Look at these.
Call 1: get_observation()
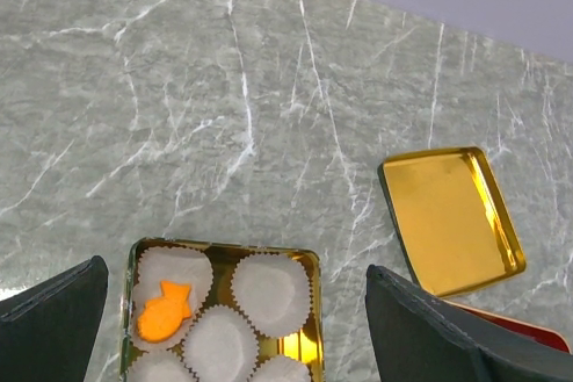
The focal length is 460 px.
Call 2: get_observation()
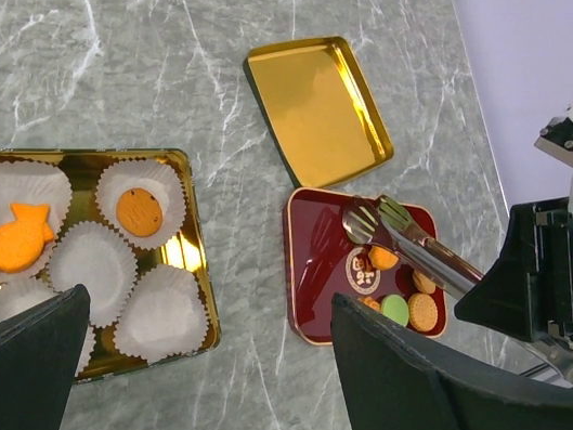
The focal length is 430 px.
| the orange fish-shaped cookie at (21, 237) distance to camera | 0.315 m |
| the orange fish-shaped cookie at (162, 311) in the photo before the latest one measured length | 0.059 m |
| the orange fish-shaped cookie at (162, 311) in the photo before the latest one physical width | 0.034 m |
